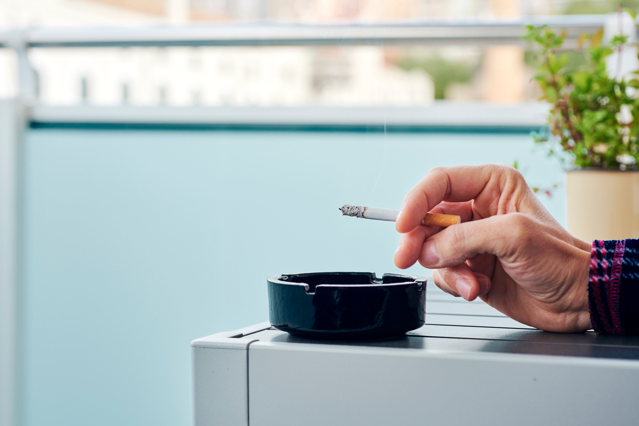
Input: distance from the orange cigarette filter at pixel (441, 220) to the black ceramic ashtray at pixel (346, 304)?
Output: approximately 10.8 cm
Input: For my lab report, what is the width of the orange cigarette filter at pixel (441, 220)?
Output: approximately 0.8 cm
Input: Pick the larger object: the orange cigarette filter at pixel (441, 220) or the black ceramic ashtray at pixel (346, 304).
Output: the black ceramic ashtray
